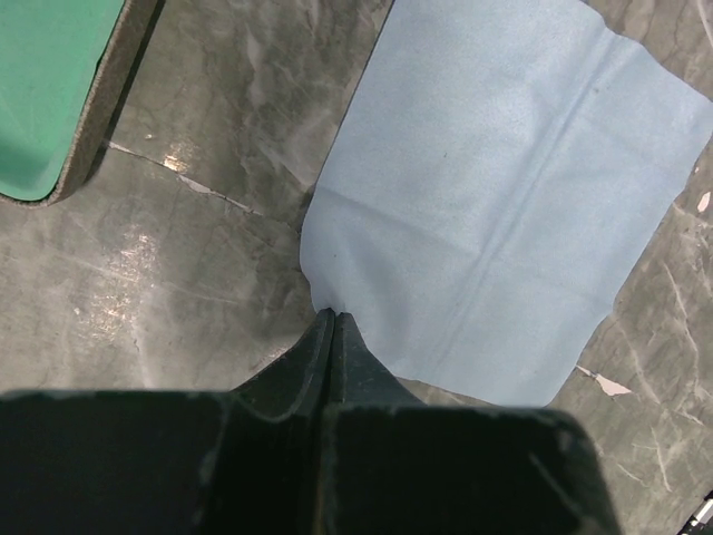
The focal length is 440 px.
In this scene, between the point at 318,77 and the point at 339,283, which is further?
the point at 339,283

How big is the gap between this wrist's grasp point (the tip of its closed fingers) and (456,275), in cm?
4.7

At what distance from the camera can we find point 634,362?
0.645 ft

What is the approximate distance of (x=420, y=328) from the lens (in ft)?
0.54

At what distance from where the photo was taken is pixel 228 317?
14.4 centimetres

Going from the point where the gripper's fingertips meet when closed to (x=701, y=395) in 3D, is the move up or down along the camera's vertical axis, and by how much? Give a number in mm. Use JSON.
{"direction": "down", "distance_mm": 44}

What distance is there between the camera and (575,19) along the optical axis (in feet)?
0.46

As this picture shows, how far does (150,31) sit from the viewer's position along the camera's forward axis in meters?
0.12

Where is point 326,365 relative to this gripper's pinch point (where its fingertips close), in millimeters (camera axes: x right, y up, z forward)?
(0, -3, -52)

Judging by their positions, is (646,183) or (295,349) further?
(646,183)

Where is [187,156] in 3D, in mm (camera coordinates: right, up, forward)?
(-49, 33, 126)

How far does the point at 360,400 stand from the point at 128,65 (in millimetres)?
101

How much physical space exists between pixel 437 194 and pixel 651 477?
20.2 centimetres

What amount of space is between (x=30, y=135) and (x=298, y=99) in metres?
0.07

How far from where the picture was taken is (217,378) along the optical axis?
0.493ft

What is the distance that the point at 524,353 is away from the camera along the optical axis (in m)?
0.18

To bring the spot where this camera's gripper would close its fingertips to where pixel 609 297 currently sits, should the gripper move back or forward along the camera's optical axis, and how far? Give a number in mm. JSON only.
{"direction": "forward", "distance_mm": 31}

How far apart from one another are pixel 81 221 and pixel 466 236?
0.12 m

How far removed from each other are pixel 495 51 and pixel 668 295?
133mm

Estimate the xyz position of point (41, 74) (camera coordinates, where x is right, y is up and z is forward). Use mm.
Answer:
(-80, 50, 110)

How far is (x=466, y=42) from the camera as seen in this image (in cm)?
13.4

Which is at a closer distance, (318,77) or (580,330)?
(318,77)

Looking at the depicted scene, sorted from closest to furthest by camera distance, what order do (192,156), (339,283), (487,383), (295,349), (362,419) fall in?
(362,419)
(295,349)
(192,156)
(339,283)
(487,383)

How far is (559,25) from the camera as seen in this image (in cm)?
13.9

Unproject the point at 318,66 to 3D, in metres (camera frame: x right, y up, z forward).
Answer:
(-0.011, 0.060, 0.127)

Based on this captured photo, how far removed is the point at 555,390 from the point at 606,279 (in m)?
0.05

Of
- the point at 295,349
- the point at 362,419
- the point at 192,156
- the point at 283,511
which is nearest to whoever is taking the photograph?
the point at 362,419
